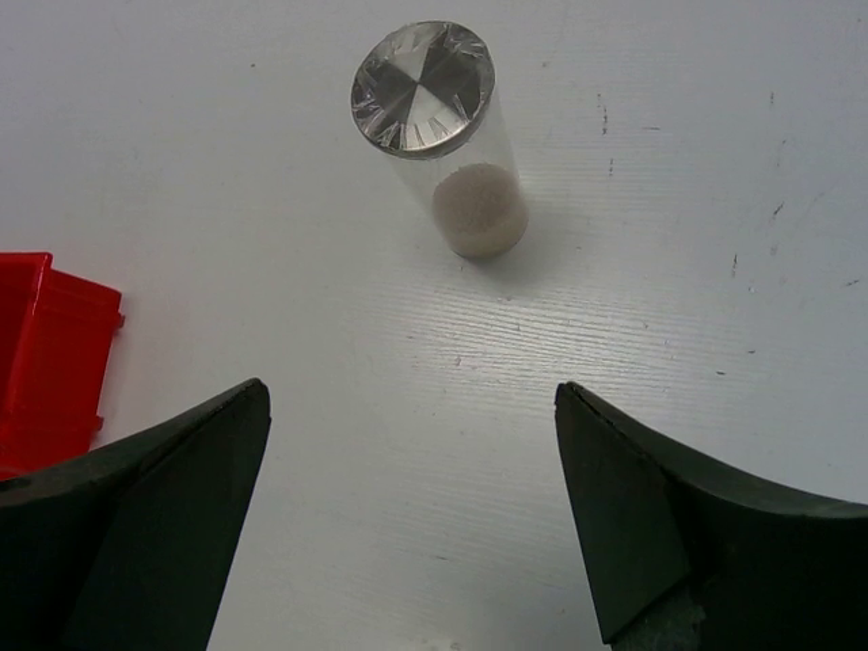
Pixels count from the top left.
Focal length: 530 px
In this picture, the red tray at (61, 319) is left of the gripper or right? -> Left, that's it.
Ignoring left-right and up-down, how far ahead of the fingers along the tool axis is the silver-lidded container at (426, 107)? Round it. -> 15 centimetres ahead.
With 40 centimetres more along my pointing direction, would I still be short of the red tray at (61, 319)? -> no
